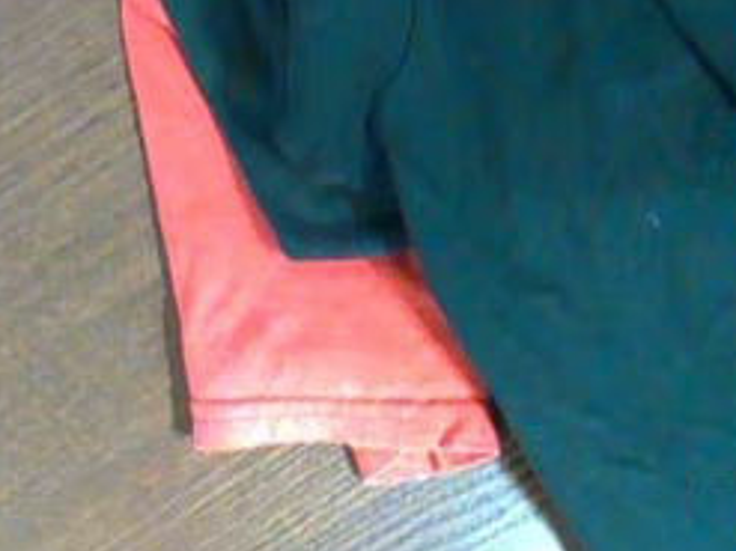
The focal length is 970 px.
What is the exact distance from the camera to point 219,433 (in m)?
0.30

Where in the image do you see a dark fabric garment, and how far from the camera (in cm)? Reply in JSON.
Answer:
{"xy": [695, 156], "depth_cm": 29.6}

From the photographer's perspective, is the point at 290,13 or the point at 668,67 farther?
the point at 668,67

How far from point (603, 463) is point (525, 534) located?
0.118ft

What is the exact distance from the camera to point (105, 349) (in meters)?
0.30

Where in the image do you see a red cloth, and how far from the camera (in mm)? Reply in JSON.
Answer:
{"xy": [278, 305], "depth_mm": 301}

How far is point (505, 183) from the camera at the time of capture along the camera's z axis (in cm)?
28.7

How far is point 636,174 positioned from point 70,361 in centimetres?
18.3

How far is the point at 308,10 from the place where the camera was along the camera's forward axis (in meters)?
0.27

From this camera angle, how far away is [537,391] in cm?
29.6

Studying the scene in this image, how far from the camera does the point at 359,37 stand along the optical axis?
0.900ft

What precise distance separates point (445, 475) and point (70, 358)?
12.5 cm

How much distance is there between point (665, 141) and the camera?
295 millimetres

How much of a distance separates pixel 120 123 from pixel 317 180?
0.231ft

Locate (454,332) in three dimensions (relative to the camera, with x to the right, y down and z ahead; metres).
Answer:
(0.026, 0.017, 0.302)

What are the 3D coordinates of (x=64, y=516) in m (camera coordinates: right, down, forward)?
(-0.095, 0.075, 0.298)

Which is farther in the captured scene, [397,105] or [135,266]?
[135,266]

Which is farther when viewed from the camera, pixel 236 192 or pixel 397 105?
pixel 236 192

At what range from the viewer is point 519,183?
28.8cm
